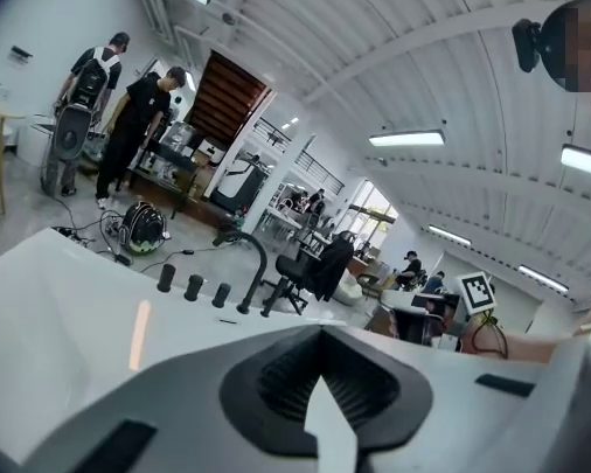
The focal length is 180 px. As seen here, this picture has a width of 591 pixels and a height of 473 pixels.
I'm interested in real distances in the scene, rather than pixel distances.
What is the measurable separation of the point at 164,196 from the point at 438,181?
4.603m

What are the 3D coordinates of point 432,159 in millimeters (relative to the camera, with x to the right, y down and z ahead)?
(2096, -1228, 2149)

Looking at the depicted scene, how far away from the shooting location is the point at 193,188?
268.5 centimetres

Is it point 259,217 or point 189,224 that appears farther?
point 259,217

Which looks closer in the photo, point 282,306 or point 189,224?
point 282,306

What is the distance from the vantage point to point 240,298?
1.638 metres

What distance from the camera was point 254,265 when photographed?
2498mm

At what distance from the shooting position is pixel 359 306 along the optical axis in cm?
323.4

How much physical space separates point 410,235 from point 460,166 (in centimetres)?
257.6

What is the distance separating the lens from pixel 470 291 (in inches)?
7.68

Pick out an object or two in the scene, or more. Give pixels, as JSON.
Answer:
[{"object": "tub", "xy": [50, 318]}]

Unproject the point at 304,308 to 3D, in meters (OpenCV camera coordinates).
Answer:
(0.099, 0.918, 2.141)

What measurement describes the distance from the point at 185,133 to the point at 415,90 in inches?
154.99

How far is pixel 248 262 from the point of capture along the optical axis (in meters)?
2.497

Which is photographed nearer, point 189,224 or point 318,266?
point 318,266

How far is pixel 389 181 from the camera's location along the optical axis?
12.478ft

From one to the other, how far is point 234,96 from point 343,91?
2.340 metres

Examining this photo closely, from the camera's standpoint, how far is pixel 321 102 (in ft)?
8.463
